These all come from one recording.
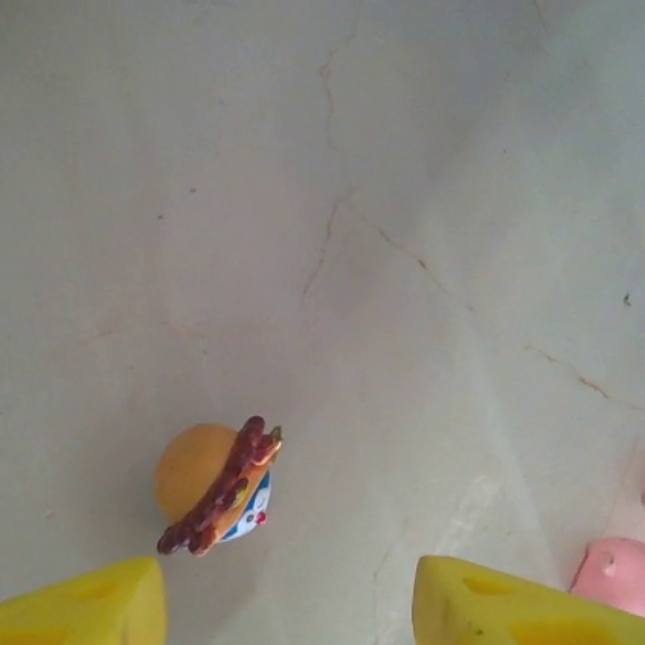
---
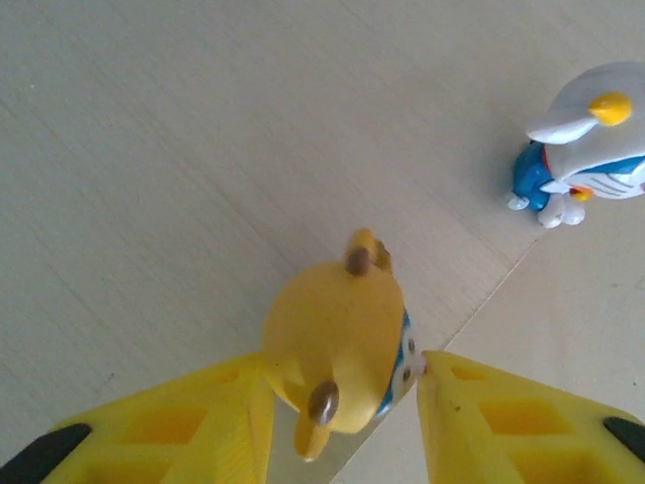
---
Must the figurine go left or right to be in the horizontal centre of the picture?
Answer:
left
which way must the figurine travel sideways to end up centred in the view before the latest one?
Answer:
right
